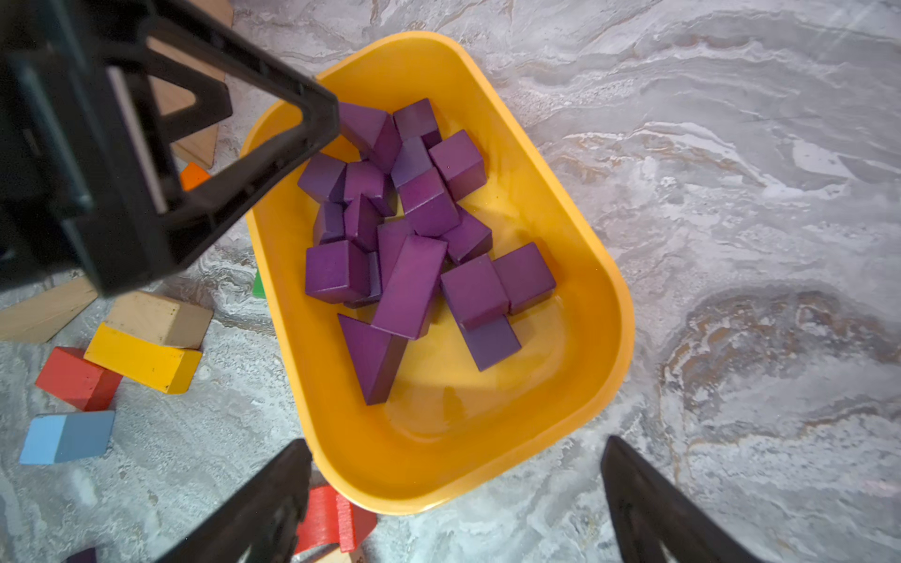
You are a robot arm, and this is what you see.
Would a rightward sideways sweep of the gripper, in the camera's view, be the direction that could clip the red block at 92,382? no
A hand sweeping in sideways from the right side of the frame would come level with which one first, the red block at 92,382 or the purple brick at 458,159? the purple brick
